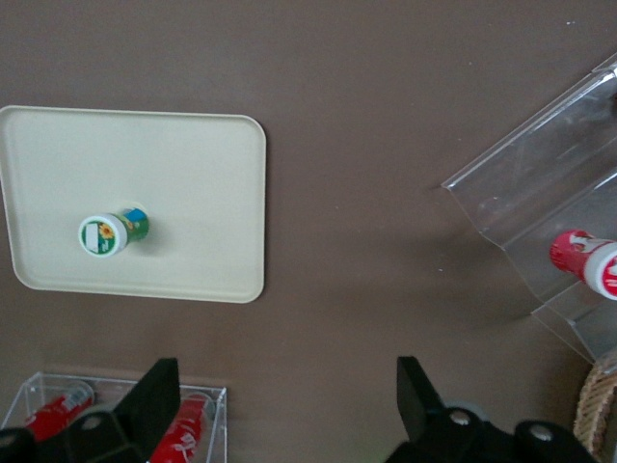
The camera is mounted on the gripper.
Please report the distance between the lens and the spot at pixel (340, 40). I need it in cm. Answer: 47.5
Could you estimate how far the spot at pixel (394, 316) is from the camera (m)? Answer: 0.555
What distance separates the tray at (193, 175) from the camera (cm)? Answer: 52.2
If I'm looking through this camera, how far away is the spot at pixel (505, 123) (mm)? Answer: 486
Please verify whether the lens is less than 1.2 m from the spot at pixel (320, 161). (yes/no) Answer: yes
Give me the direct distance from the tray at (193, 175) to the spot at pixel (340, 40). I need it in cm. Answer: 26.7
